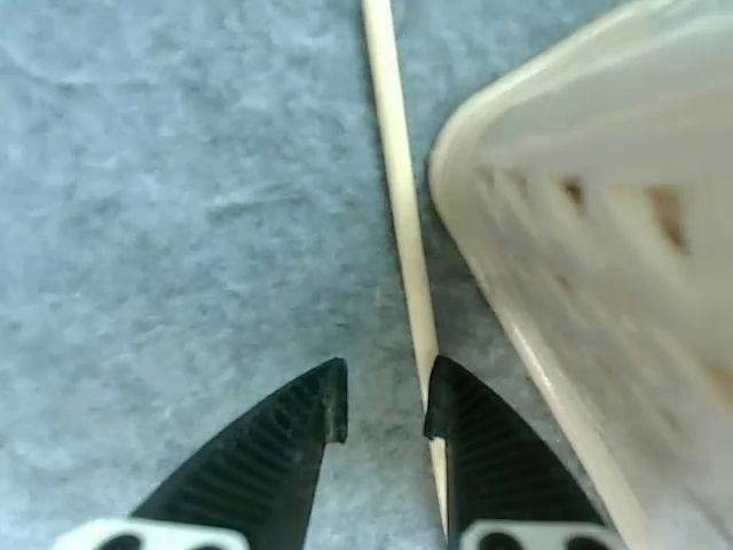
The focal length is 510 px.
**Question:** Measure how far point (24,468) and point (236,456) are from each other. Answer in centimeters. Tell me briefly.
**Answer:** About 6.7 cm, straight-line.

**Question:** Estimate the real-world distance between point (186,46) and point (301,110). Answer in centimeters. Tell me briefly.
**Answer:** approx 2.6 cm

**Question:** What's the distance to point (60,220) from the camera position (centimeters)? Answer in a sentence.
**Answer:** It's roughly 11.0 cm from the lens.

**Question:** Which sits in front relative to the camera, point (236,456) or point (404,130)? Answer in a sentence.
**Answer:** Point (236,456) is nearer.

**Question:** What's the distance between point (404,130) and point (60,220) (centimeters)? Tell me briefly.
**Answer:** approx 7.6 cm

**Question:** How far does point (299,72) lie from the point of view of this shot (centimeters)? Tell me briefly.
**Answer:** 11.0 cm from the camera.

